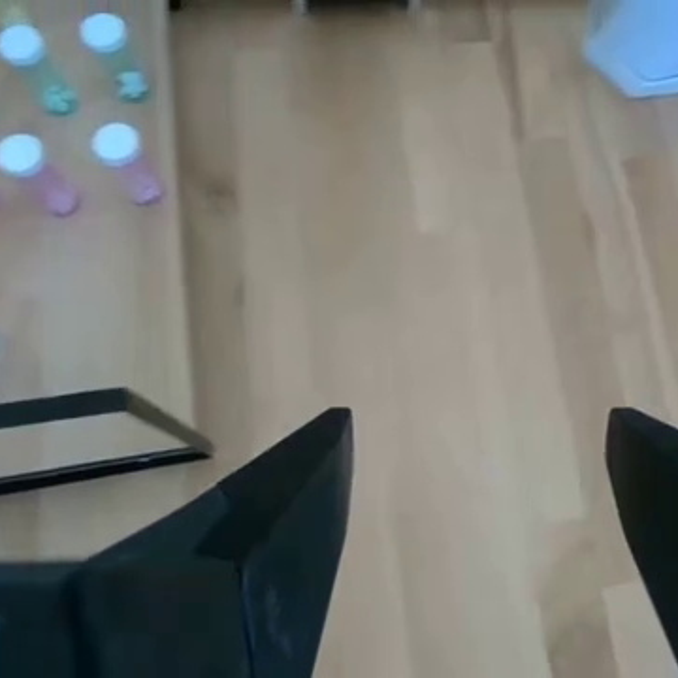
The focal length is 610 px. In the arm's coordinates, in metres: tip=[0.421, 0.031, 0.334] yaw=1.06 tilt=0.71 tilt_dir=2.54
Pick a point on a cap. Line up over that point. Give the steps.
Cap: at (19, 149)
Where the gripper would land: (395, 527)
Error right in the picture ≈ -0.240 m
Error up in the picture ≈ 0.212 m
Picture right, in the arm's axes = (cos(yaw), sin(yaw)) = (cos(1.06), sin(1.06)) = (0.489, 0.872)
Picture up, in the arm's axes = (-sin(yaw), cos(yaw)) = (-0.872, 0.489)
Move = error right × picture right + error up × picture up = -0.240 × (0.489, 0.872) + 0.212 × (-0.872, 0.489) = (-0.302, -0.106) m
New position = tip + move = (0.421, 0.031) + (-0.302, -0.106) = (0.119, -0.075) m
Distance to move = √((-0.302)² + (-0.106)²) = 0.320 m
Lined up before moving (within 0.02 m)? 0.320 ≥ 0.02, so no
